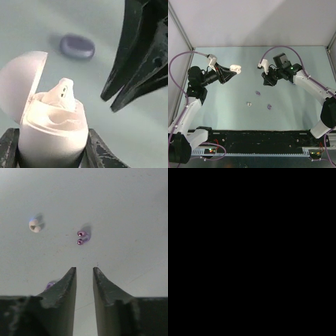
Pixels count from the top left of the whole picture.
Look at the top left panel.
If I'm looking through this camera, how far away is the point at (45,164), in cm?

Approximately 11.4 centimetres

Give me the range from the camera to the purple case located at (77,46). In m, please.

Approximately 0.602 metres

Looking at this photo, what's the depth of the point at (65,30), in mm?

Approximately 654 millimetres

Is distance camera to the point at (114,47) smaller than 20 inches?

No

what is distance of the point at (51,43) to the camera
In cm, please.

Approximately 61.8 centimetres

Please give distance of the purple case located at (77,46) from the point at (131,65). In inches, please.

Approximately 11.7 inches

